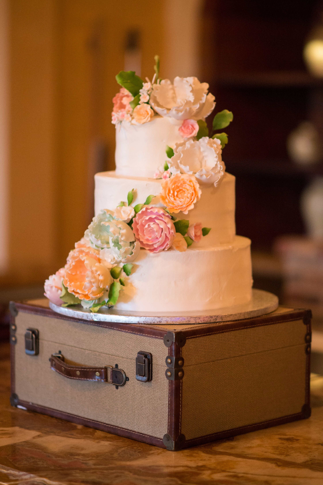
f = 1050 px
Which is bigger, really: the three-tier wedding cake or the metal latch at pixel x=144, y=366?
the three-tier wedding cake
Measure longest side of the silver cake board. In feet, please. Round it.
1 foot
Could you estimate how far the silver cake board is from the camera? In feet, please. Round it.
5 feet
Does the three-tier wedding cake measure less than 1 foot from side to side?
yep
